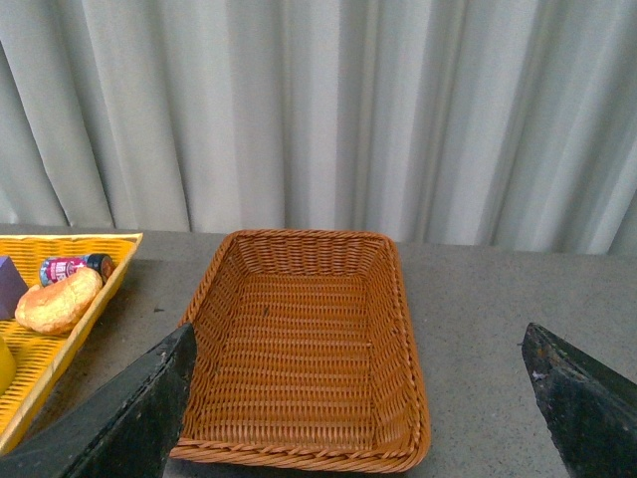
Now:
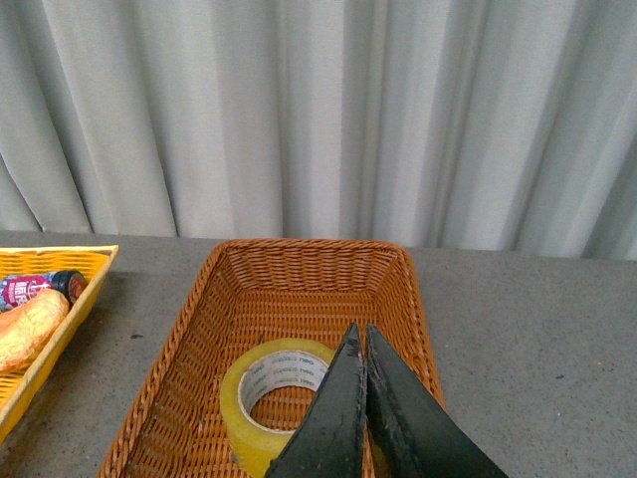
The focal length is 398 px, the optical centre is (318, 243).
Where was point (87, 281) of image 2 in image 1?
[115, 263]
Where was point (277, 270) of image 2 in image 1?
[280, 256]
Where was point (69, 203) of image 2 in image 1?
[95, 200]
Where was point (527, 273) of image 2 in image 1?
[500, 263]
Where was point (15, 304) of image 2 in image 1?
[55, 280]
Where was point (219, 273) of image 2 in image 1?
[230, 257]
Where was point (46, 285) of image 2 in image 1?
[82, 265]
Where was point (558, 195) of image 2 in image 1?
[528, 196]
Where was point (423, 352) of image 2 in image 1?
[402, 315]
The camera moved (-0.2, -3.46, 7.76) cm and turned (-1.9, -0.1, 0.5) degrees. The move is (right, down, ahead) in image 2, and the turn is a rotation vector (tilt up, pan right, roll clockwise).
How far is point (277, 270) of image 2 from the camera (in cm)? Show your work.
In image 1: (280, 256)
Lens distortion: small
With the camera's turn undone = (280, 256) rotated by (1.9, 0.1, -0.5) degrees = (281, 243)
Disparity in y = 243 - 270 = -27 px
Pixels from centre = 243 - 243 = 0 px
Depth = (focal length · move down - pixels from centre · move ahead) / disparity = (398 · (-3.46) - 0 · 7.76) / (-27) = (-1377.08 - 0) / (-27) = -1377.08 / (-27) = 51.0 cm
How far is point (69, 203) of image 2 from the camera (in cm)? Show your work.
In image 1: (95, 200)
Lens distortion: small
With the camera's turn undone = (95, 200) rotated by (1.9, 0.1, -0.5) degrees = (95, 189)
Disparity in x = 95 - 69 = 26 px
Pixels from centre = 95 - 318 = -223 px
Depth = (focal length · move right - pixels from centre · move ahead) / disparity = (398 · (-0.2) - (-223) · 7.76) / 26 = (-79.6 - (-1730.48)) / 26 = 1650.88 / 26 = 63.5 cm
